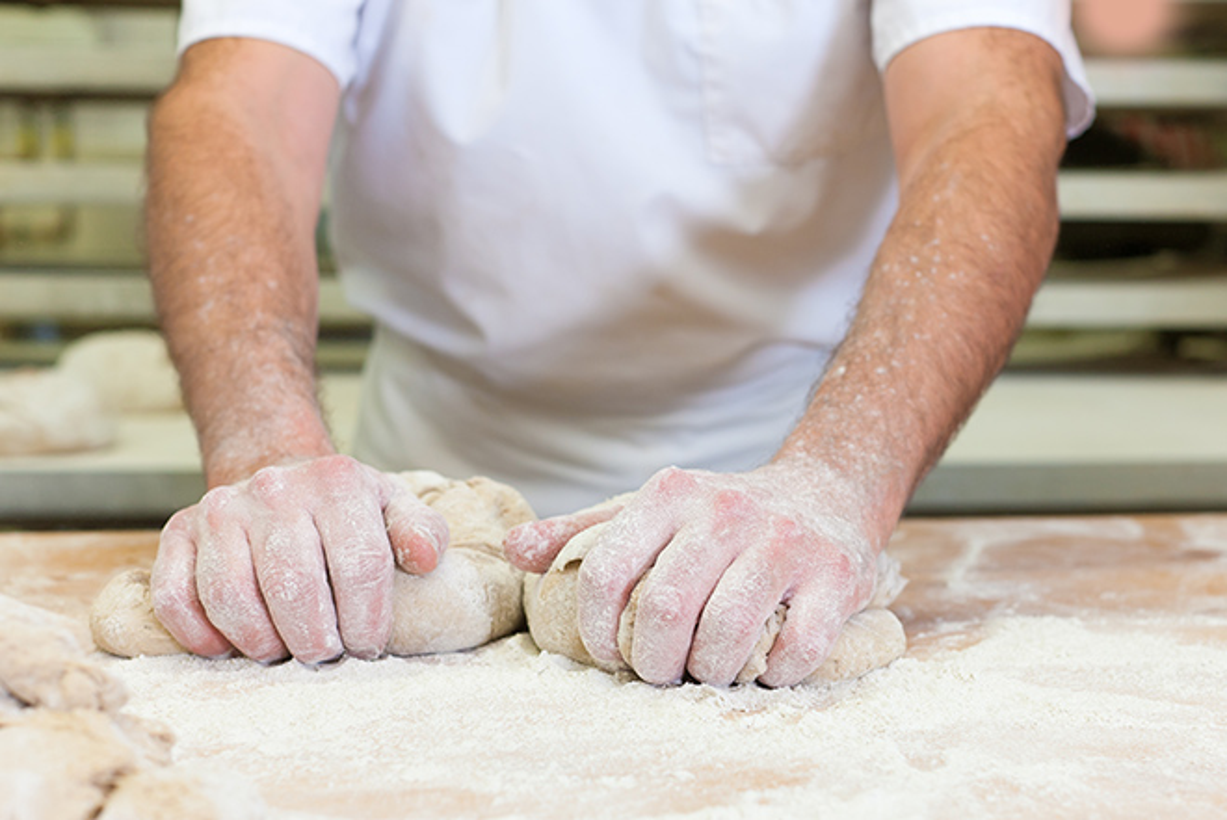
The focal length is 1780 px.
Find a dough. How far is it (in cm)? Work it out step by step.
Pixel: (417, 601)
Edge pixels: (93, 631), (506, 560)
Size in pixels = √((506 − 93)² + (631 − 560)²) = 419 px
Actual size ≈ 17.2 cm
Distance = focal length × actual size ÷ size in pixels = 1780 × 17.2 ÷ 419 = 73.1 cm
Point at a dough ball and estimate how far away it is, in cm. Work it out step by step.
Pixel: (844, 659)
Edge pixels: (525, 603), (904, 636)
Size in pixels = √((904 − 525)² + (636 − 603)²) = 380 px
Actual size ≈ 15.2 cm
Distance = focal length × actual size ÷ size in pixels = 1780 × 15.2 ÷ 380 = 71.2 cm
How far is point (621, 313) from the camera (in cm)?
100.0
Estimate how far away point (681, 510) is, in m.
0.683
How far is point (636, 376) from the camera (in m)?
1.031
